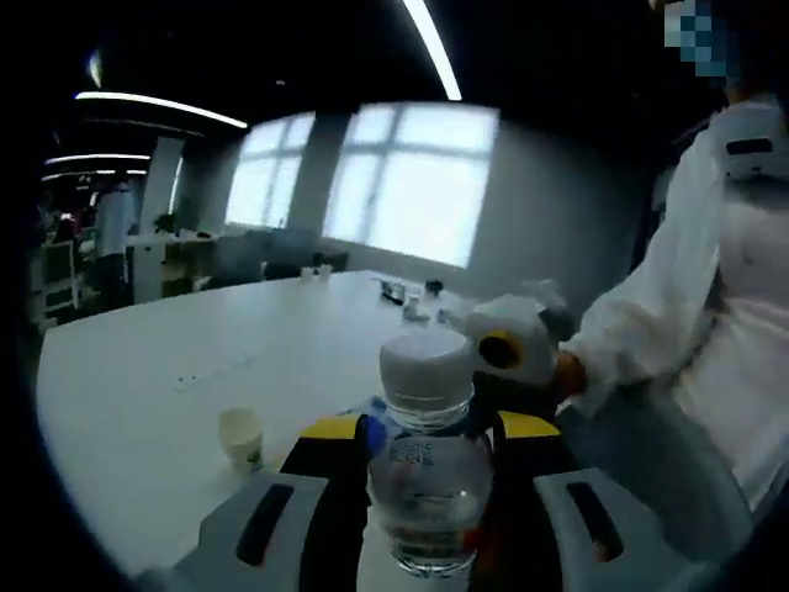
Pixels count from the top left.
### Please say whether the white cap at (425, 364) is too wide for gripper fingers that open to 1 centimetre. Answer yes or no.
yes

### To place the white cap at (425, 364) at the paper cup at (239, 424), which direction across the image would it travel, left or right?
left

### The white cap at (425, 364) doesn't move, so does the paper cup have to travel farther from the camera or closer to the camera to get to it?
closer

